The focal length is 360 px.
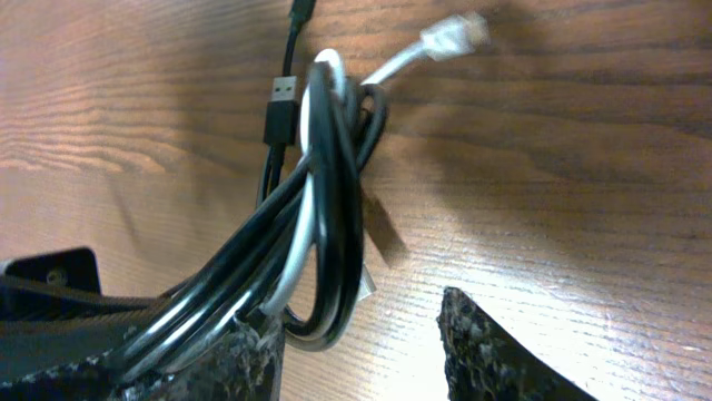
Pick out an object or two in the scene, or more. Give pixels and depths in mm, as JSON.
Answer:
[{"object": "black plug", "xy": [282, 106], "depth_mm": 191}, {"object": "white plug", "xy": [452, 40], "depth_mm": 156}]

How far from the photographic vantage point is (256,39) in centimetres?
21.8

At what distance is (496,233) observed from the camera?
0.146 metres

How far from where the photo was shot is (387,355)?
6.68 inches

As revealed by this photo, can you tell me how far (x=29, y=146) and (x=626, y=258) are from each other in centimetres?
53.7

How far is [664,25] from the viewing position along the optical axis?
12.0 cm

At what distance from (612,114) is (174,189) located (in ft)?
0.845

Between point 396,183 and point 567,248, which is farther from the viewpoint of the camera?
point 396,183

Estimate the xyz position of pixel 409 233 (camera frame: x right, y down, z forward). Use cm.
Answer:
(2.6, 1.6, 16.5)

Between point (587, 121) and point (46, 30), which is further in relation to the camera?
point (46, 30)

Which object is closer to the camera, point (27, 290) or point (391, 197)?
point (27, 290)

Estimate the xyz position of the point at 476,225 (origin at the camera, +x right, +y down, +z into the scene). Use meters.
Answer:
(0.051, 0.011, 0.150)

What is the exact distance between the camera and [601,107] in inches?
5.05

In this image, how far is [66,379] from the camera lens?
0.082 m

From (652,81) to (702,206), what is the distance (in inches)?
1.72

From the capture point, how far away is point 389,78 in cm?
17.2

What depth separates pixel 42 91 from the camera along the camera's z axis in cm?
38.3

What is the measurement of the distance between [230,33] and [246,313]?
0.200 m
